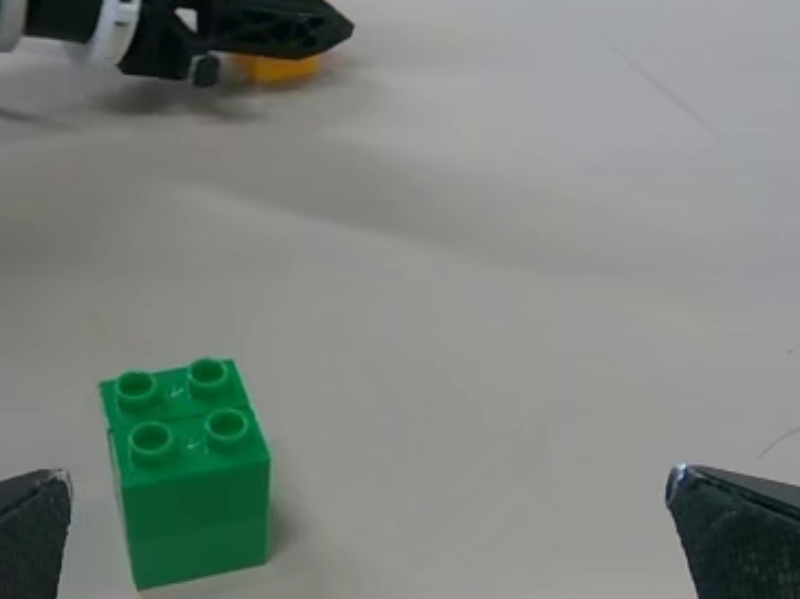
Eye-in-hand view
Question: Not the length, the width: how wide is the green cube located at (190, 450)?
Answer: 3 centimeters

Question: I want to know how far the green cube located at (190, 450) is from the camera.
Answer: 17 centimeters

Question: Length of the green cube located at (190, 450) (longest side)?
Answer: 4 centimeters

